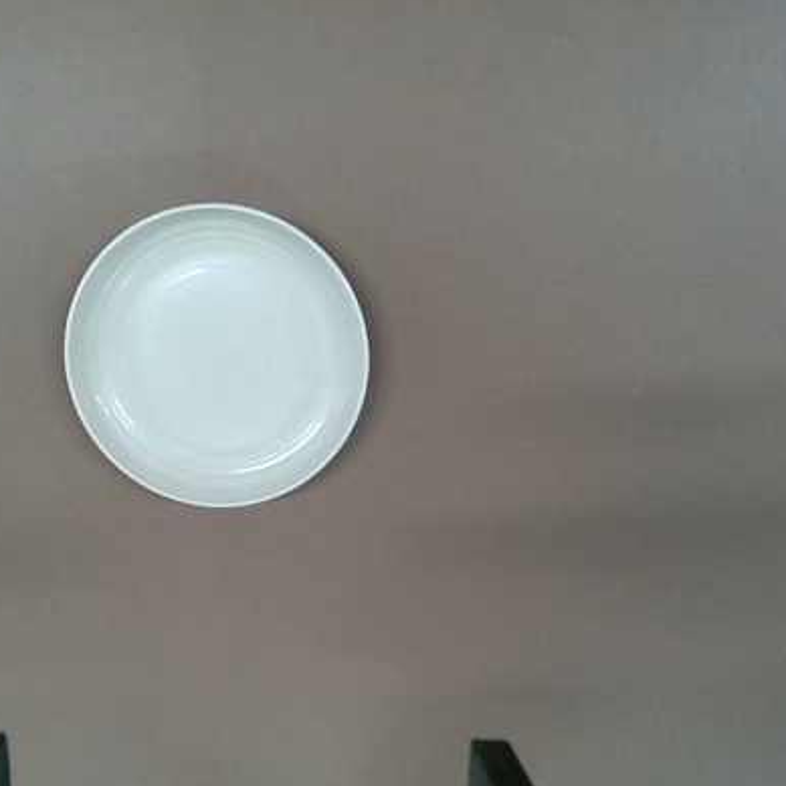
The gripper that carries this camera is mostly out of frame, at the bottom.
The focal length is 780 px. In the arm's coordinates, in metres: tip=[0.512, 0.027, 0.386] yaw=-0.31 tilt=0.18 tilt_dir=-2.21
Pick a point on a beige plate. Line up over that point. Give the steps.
Beige plate: pixel (217, 356)
Going straight down, the gripper lands at: (309, 399)
Gap right in the picture ~ -0.062 m
Gap up in the picture ~ 0.030 m
Picture right, in the arm's axes = (cos(yaw), sin(yaw)) = (cos(-0.31), sin(-0.31)) = (0.952, -0.305)
Picture up, in the arm's axes = (-sin(yaw), cos(yaw)) = (0.305, 0.952)
Move = gap right * picture right + gap up * picture up = -0.062 * (0.952, -0.305) + 0.030 * (0.305, 0.952) = (-0.050, 0.047) m
New position = tip + move = (0.512, 0.027) + (-0.050, 0.047) = (0.462, 0.074) m
Distance to move = sqrt((-0.050)**2 + 0.047**2) = 0.069 m
Lined up before the move (within 0.02 m)? 0.069 >= 0.02, so no
